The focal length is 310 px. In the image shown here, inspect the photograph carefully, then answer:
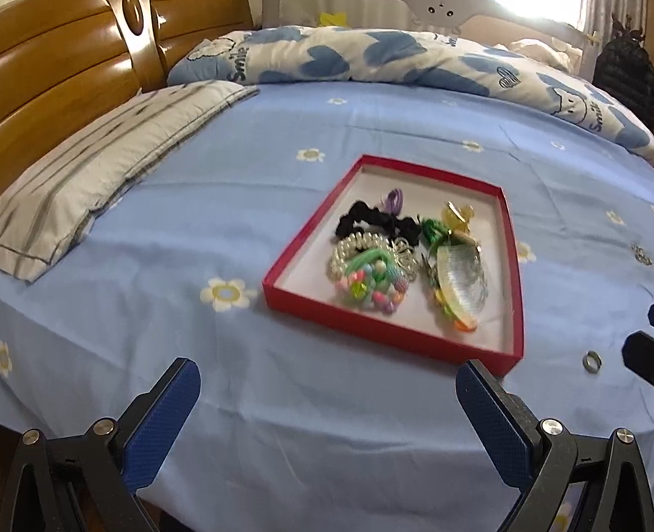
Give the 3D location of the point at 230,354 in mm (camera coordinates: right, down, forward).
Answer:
(-73, 66, 217)

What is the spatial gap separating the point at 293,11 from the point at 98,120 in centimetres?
131.2

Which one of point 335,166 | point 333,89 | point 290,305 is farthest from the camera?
point 333,89

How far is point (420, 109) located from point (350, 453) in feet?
2.423

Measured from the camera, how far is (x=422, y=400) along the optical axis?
192 mm

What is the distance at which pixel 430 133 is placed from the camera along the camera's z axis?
553mm

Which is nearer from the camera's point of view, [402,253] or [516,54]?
[402,253]

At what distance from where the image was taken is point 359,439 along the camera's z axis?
17.3 centimetres

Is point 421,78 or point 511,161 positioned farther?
point 421,78

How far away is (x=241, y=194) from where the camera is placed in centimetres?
39.2

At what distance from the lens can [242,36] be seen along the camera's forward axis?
2.744 ft

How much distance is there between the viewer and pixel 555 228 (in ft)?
1.154

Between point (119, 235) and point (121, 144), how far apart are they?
22.7 centimetres

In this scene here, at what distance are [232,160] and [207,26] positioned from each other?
1.102 meters

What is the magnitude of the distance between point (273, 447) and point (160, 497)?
0.093 m

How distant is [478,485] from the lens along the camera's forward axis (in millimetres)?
144

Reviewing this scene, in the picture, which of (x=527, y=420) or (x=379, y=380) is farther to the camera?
(x=379, y=380)

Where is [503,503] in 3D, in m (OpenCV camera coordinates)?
(0.117, 0.156, 0.131)

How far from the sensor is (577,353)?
20.9 centimetres

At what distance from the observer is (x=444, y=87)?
0.795 metres

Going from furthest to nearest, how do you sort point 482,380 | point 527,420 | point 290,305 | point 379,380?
point 290,305
point 379,380
point 482,380
point 527,420

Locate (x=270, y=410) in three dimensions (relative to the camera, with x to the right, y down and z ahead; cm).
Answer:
(-3.8, 9.6, 18.7)

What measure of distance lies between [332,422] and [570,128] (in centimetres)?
111.5
